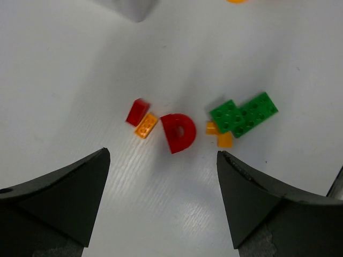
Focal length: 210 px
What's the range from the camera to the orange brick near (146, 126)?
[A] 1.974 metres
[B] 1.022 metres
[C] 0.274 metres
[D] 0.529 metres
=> [C] 0.274 metres
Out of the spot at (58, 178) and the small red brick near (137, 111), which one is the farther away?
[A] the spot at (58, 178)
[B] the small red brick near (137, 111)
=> [B] the small red brick near (137, 111)
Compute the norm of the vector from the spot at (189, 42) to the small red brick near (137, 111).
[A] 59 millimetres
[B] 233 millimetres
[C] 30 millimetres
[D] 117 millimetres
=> [D] 117 millimetres
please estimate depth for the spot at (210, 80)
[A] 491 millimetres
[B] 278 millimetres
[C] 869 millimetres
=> [B] 278 millimetres
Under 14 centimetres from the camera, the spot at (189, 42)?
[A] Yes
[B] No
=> [B] No
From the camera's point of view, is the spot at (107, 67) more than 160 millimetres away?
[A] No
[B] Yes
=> [B] Yes
